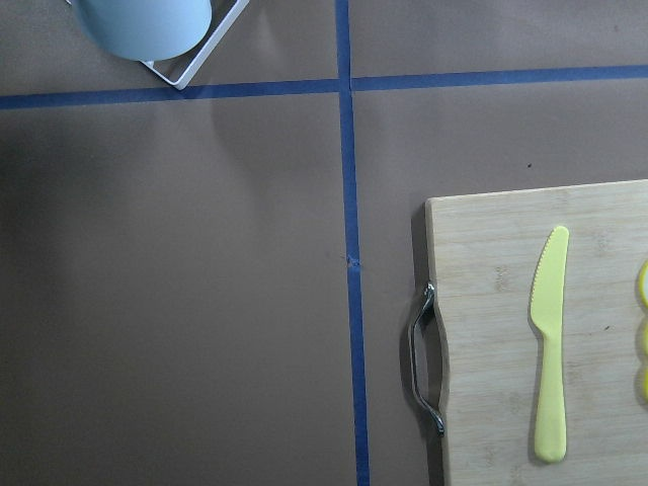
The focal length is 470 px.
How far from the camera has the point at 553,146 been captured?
35.9cm

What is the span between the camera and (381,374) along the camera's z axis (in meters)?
0.365

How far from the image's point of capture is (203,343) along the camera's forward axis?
14.29 inches

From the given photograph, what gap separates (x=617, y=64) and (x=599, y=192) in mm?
102

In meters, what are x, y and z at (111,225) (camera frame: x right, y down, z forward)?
(-0.162, -0.016, 0.360)

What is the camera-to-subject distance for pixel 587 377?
0.353 metres

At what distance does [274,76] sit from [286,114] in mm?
30

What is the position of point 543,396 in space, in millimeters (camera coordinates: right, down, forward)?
(164, 113, 352)

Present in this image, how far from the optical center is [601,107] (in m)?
0.358

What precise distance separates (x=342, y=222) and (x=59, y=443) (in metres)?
0.280

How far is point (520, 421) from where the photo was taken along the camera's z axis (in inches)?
13.93

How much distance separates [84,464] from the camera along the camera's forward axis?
0.366 meters

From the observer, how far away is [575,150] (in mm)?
359

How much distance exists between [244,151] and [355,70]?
0.104 metres

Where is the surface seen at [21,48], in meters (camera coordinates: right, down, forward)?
(-0.230, -0.150, 0.355)

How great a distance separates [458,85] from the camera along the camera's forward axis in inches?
14.09

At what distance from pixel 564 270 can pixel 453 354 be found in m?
0.103

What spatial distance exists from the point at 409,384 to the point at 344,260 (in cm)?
10.8
